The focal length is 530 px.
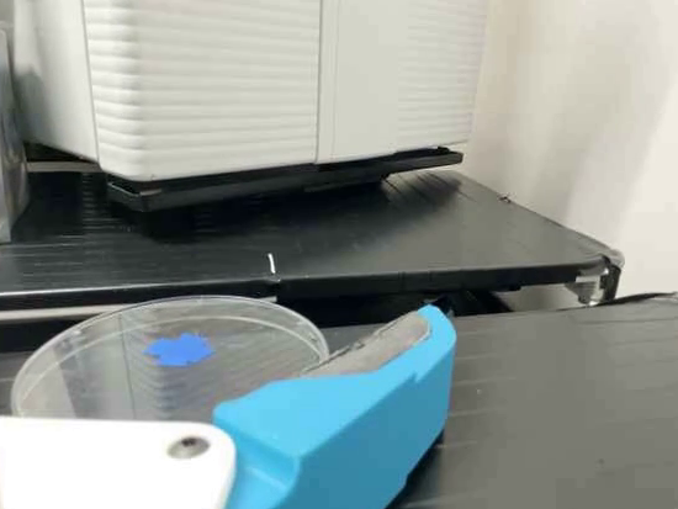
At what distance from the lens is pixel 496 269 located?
285 mm

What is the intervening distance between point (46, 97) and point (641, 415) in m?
0.36

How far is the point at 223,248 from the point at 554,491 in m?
0.22

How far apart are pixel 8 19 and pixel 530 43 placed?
388 mm

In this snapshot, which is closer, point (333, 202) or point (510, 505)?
point (510, 505)

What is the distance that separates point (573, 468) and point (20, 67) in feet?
1.30

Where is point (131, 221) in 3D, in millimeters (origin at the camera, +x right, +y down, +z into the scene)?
(-134, -22, 357)

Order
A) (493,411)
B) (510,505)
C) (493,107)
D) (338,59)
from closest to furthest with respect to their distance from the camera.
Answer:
(510,505), (493,411), (338,59), (493,107)

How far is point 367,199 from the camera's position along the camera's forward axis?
1.361ft

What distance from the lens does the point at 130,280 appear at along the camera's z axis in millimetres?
272

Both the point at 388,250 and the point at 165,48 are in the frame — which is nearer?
the point at 165,48

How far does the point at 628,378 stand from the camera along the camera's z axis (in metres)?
0.18

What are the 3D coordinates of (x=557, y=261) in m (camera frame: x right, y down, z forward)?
(0.122, 0.004, 0.295)

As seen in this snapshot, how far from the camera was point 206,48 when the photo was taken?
0.964ft

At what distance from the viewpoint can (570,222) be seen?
419 mm

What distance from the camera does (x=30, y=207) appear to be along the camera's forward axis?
0.38m

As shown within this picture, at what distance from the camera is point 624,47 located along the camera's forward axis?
0.36m

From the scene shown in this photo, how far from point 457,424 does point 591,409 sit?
0.143 ft

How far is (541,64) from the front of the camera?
17.21 inches

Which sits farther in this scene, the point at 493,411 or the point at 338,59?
the point at 338,59

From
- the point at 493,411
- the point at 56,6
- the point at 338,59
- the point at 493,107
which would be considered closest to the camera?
the point at 493,411

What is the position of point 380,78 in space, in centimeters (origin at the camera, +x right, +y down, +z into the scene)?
(2.9, -12.6, 38.1)

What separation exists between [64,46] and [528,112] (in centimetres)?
34.7
